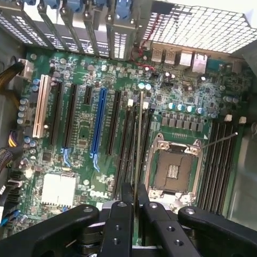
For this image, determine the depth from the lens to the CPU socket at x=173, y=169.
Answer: 30.5 cm.
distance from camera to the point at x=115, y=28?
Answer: 19.3 cm.
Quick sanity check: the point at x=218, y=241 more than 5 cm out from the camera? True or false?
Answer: True.
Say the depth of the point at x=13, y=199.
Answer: 28.3 cm.
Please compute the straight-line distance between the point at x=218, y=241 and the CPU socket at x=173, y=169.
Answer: 21.6 cm.
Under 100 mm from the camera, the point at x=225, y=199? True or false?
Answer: False.
